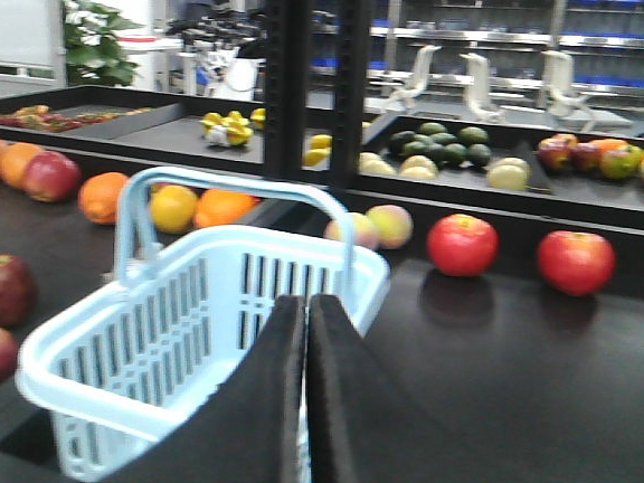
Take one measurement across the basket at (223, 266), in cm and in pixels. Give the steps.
Physical size ~ 22.5 cm
Edges: (16, 382), (339, 203)
Size in the image = sqrt((339 - 16)**2 + (382 - 203)**2) = 369 px
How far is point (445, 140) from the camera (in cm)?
151.6
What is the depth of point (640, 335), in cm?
69.1
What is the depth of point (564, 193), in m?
1.23
